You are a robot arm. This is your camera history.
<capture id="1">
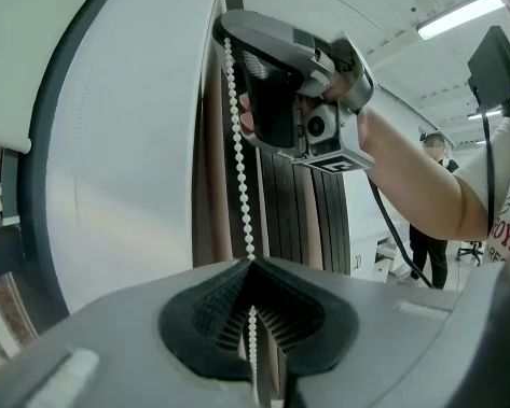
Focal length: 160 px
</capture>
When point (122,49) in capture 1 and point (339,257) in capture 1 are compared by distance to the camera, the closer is point (122,49) in capture 1.
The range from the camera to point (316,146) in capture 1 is 14.3 cm.
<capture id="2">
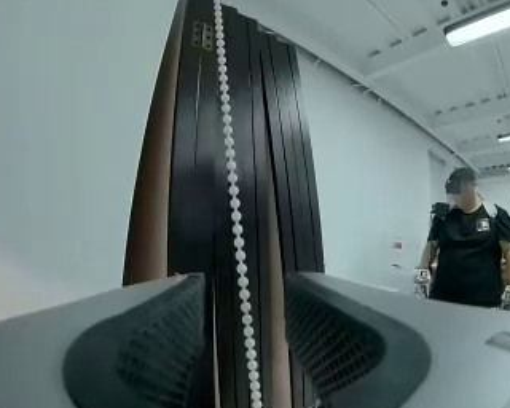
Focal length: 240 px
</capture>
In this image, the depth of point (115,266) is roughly 21.8 cm.
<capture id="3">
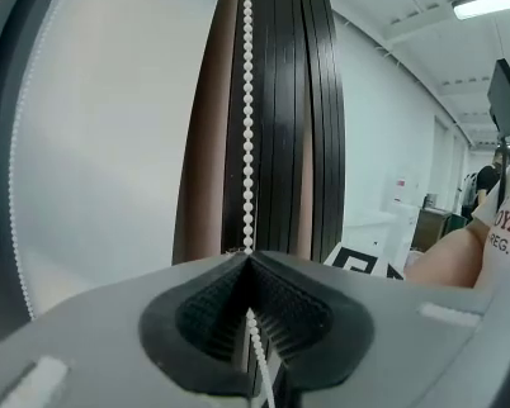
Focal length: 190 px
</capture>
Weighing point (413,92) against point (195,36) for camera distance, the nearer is point (195,36).
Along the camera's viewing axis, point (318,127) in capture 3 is 47.6 cm out.
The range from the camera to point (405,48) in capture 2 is 162.8 cm.
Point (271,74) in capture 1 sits 11.6 cm from the camera.
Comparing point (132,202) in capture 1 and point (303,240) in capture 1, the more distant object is point (303,240) in capture 1.
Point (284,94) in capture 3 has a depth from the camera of 41.1 cm.
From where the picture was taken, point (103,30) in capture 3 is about 14.0 cm away.
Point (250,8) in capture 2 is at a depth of 138.6 cm.
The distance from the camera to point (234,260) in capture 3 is 10.4 cm.
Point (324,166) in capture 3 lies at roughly 51.8 cm from the camera.
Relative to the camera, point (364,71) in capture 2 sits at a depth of 199.8 cm.
